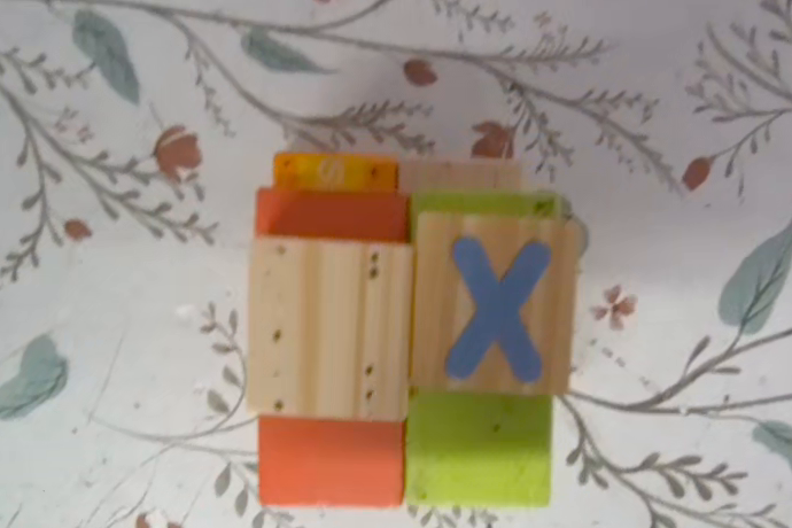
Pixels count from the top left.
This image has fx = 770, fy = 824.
Question: If each object's y is its pixel distance from the top edge of the image, which is nearer zero, the natural block at (330, 293) or the green block at (475, 441)?
Answer: The natural block

Question: Reading the image from its top edge downward, does the natural block at (330, 293) come before the green block at (475, 441)?
Answer: Yes

